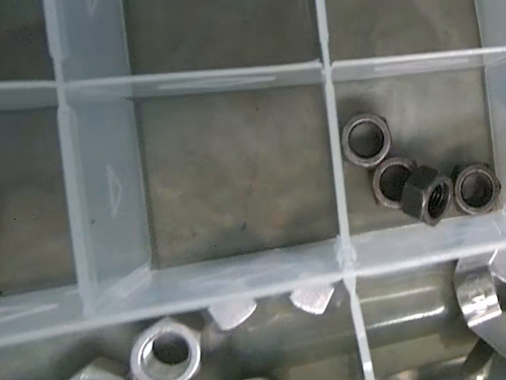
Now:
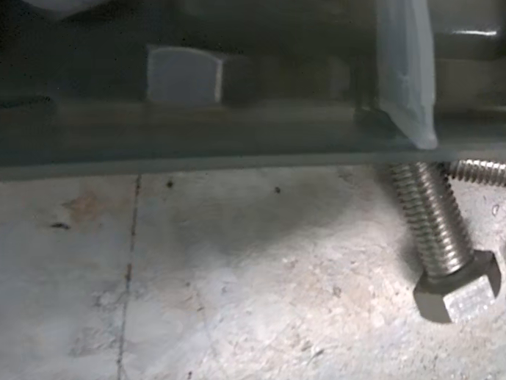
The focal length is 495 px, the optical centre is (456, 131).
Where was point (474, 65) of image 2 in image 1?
[429, 338]
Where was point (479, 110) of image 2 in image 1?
[439, 363]
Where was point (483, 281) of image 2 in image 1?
out of view
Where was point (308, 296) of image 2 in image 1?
out of view
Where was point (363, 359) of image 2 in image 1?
out of view
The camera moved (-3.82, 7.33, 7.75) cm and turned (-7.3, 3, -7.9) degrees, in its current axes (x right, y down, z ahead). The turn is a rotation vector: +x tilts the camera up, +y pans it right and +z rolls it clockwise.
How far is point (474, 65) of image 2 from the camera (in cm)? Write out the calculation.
Match in image 1: (429, 338)
Lens distortion: small, but non-square pixels can throw off triangulation
Estimated depth ≈ 15.0 cm
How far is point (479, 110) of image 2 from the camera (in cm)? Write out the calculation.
Match in image 1: (439, 363)
Lens distortion: small, but non-square pixels can throw off triangulation
Estimated depth ≈ 15.3 cm
